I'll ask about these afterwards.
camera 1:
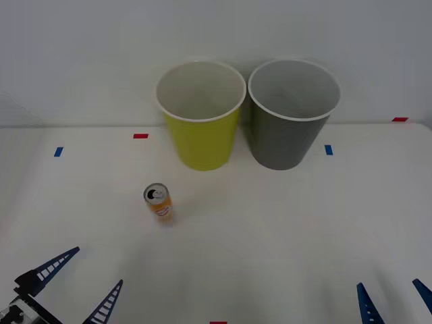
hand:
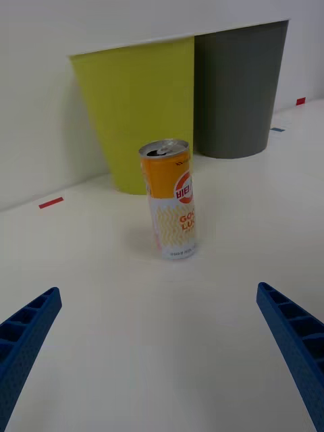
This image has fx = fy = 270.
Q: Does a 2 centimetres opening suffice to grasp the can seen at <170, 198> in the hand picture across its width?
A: No
